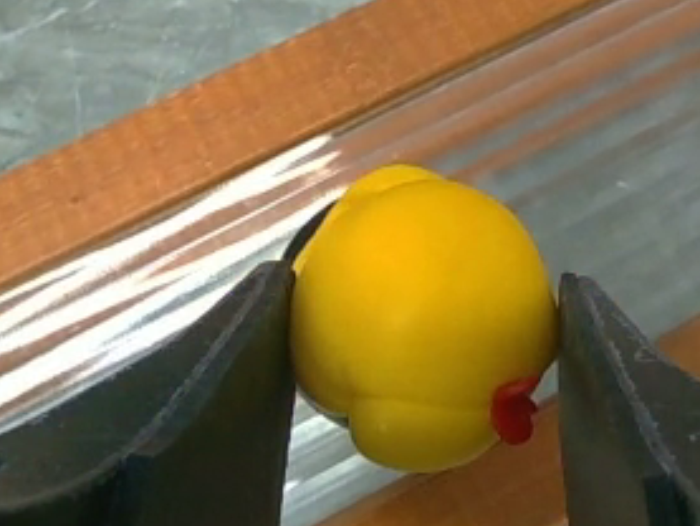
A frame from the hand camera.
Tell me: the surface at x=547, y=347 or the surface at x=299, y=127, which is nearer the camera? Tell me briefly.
Going with the surface at x=547, y=347.

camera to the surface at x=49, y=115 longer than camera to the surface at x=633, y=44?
Yes

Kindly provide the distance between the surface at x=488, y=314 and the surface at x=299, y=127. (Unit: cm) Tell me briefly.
7.3 cm or so.

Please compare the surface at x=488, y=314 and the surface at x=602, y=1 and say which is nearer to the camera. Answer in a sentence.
The surface at x=488, y=314 is in front.

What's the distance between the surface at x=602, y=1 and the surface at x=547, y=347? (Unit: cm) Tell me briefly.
Roughly 8.7 cm.

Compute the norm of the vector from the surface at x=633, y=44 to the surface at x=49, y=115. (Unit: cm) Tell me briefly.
35.5 cm or so.

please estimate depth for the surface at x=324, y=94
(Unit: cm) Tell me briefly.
18.9 cm from the camera.

